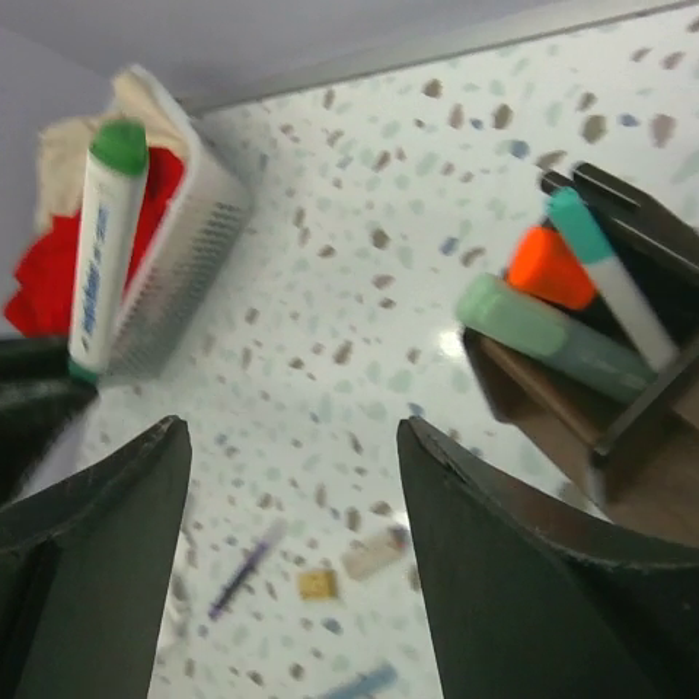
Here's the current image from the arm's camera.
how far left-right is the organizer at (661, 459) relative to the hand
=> Right by 15.1 centimeters.
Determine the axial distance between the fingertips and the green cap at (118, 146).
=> 3.1 centimeters.
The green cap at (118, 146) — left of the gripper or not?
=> Yes.
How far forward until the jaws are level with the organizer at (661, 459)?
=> 3.5 centimeters.
